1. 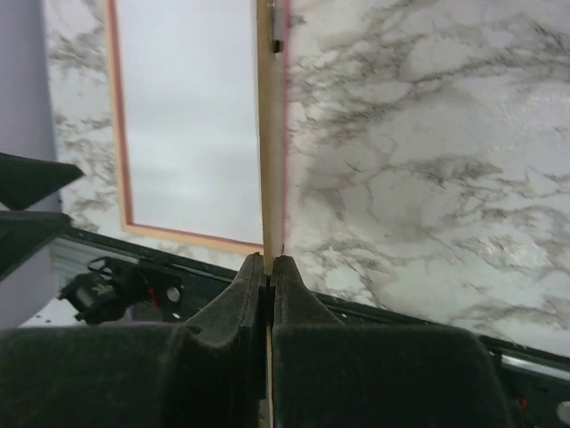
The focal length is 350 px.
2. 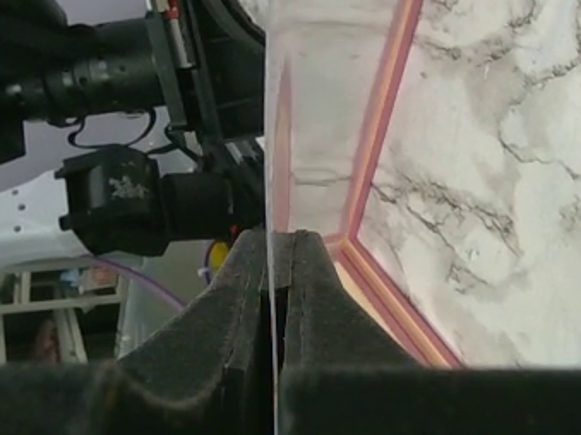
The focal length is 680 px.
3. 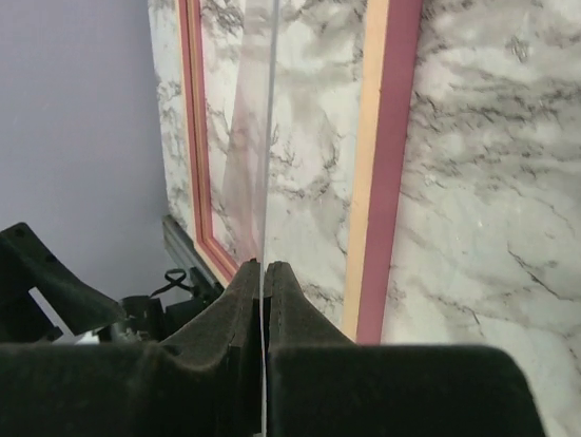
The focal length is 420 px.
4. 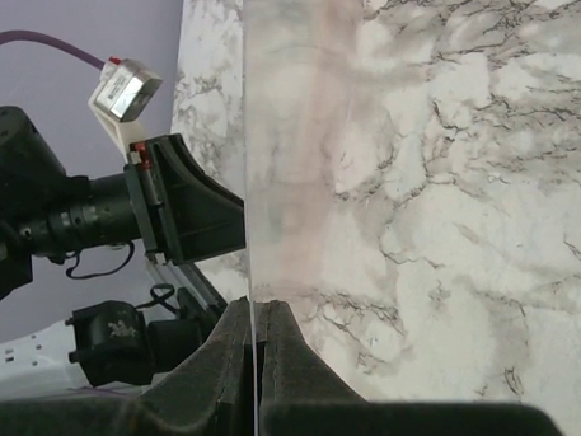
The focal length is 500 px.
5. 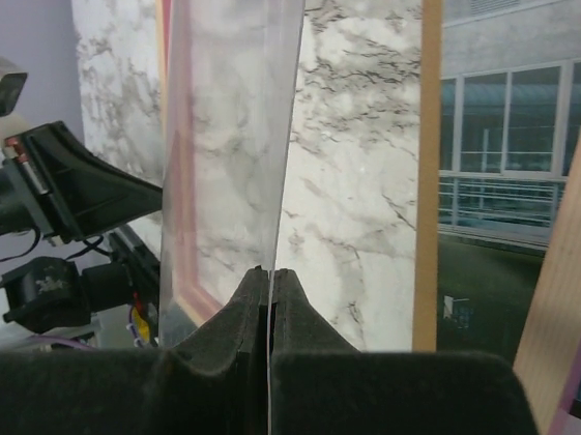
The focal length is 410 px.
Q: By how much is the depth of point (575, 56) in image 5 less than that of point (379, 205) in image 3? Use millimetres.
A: 90 millimetres.
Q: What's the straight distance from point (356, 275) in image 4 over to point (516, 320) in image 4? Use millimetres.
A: 129 millimetres.
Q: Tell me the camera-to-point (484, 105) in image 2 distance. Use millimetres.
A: 334 millimetres.
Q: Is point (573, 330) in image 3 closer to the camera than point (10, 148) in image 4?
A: Yes.
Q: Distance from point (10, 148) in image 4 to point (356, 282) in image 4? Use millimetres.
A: 260 millimetres.
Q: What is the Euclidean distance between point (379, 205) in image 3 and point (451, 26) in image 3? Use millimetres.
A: 89 millimetres.
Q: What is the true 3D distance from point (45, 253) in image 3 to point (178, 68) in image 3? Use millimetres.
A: 315 millimetres.
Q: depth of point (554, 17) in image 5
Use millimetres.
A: 131 millimetres.
